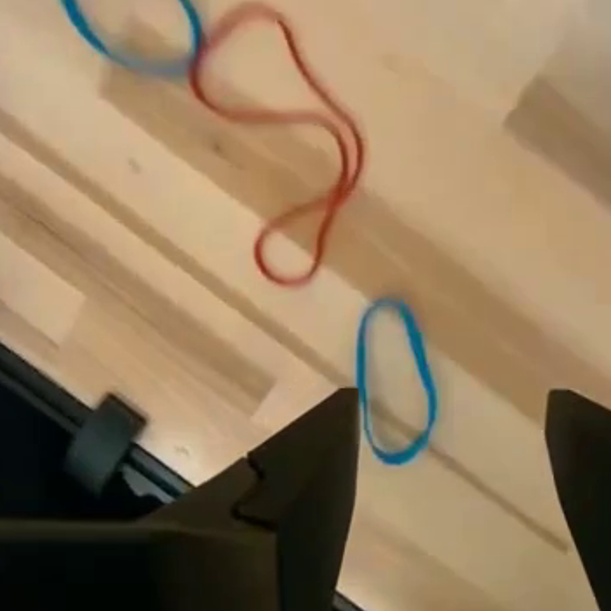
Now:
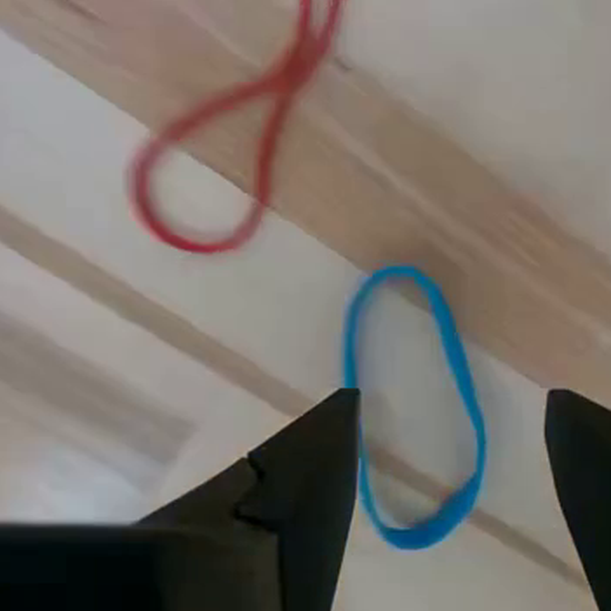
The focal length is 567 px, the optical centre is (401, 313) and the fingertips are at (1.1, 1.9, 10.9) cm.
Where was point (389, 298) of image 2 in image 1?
[382, 317]
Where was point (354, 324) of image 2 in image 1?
[363, 331]
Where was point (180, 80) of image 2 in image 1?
[279, 198]
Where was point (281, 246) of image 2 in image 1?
[327, 285]
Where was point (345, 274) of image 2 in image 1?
[360, 302]
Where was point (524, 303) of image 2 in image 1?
[457, 322]
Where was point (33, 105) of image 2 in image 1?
[210, 208]
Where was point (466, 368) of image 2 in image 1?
[424, 358]
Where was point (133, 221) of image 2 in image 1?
[254, 268]
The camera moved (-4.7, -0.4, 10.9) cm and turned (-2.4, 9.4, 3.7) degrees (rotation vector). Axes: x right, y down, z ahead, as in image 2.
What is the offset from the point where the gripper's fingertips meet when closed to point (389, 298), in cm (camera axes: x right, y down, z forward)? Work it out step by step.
Same point in image 1: (382, 317)
Lens distortion: small
Without the rotation = (382, 317) rotated by (2.4, -9.4, -3.7) degrees = (287, 297)
Shift in x = 287 - 389 = -102 px
Pixels from centre = 287 - 401 = -114 px
Depth = (focal length × move right - pixels from centre × move ahead) / shift = (567 × (-4.7) - (-114) × 10.9) / (-102) = (-2664.9 - (-1242.6)) / (-102) = -1422.3 / (-102) = 13.9 cm
Right of the camera = (x - centre x) × depth / focal length = (389 - 401) × 13.9 / 567 = -0.3 cm
Down from the camera = (y - centre y) × depth / focal length = (298 - 313) × 13.9 / 567 = -0.4 cm
Offset = (right, down, depth) - fingertips = (-0.3, -0.4, 13.9) - (1.1, 1.9, 10.9) = (-1.4, -2.3, 3.0) cm
Between the fingers? no
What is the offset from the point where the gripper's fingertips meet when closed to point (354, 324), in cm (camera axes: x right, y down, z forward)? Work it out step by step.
Same point in image 1: (363, 331)
Lens distortion: small
Without the rotation = (363, 331) rotated by (2.4, -9.4, -3.7) degrees = (268, 313)
Shift in x = 268 - 354 = -86 px
Pixels from centre = 268 - 401 = -133 px
Depth = (focal length × move right - pixels from centre × move ahead) / shift = (567 × (-4.7) - (-133) × 10.9) / (-86) = (-2664.9 - (-1449.7)) / (-86) = -1215.2 / (-86) = 14.1 cm
Right of the camera = (x - centre x) × depth / focal length = (354 - 401) × 14.1 / 567 = -1.2 cm
Down from the camera = (y - centre y) × depth / focal length = (324 - 313) × 14.1 / 567 = 0.3 cm
Offset = (right, down, depth) - fingertips = (-1.2, 0.3, 14.1) - (1.1, 1.9, 10.9) = (-2.3, -1.6, 3.2) cm
Between the fingers? no
